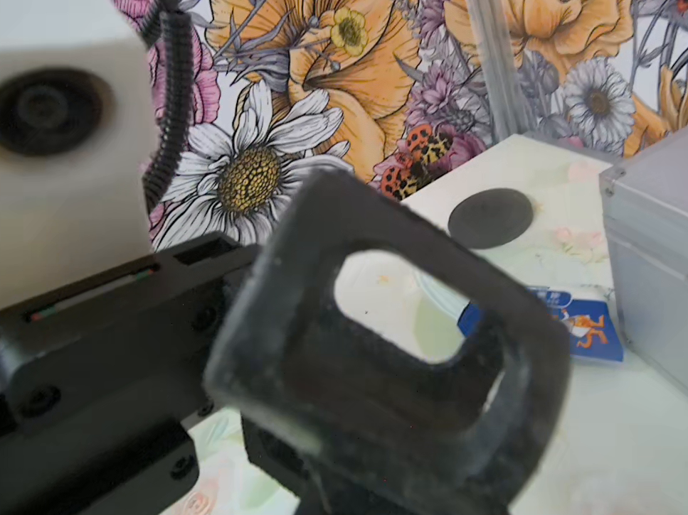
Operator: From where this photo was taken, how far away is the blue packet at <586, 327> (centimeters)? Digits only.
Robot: 39.0
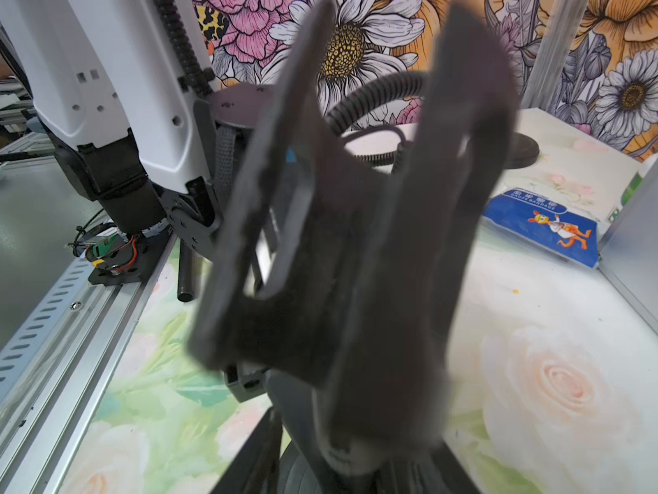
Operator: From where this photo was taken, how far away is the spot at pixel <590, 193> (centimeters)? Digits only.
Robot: 36.6
